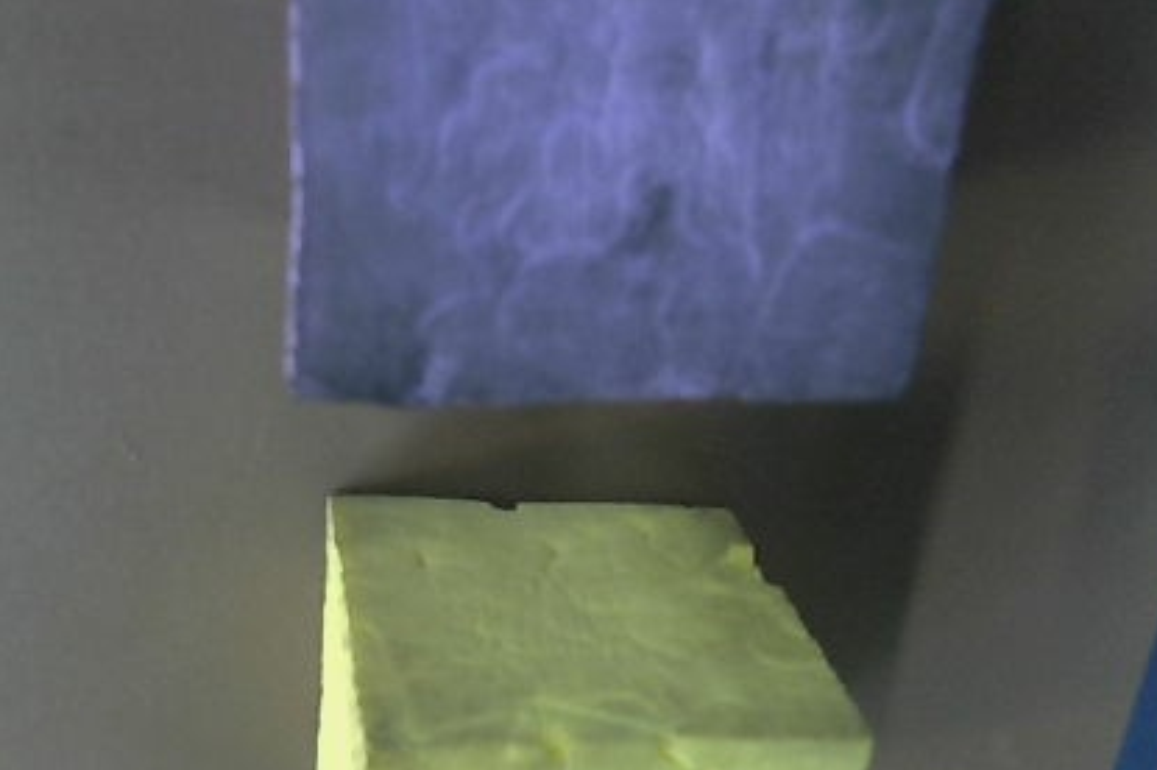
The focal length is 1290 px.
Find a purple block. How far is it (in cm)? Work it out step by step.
Location: (631, 107)
Edge pixels: (296, 131), (957, 131)
Apparent size = 957 - 296 = 661 px
Actual size ≈ 5.9 cm
Depth = focal length · actual size / apparent size = 1290 · 5.9 / 661 = 11.5 cm
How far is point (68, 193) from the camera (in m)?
0.166
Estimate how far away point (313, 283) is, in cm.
11.5
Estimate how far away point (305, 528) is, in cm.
19.4
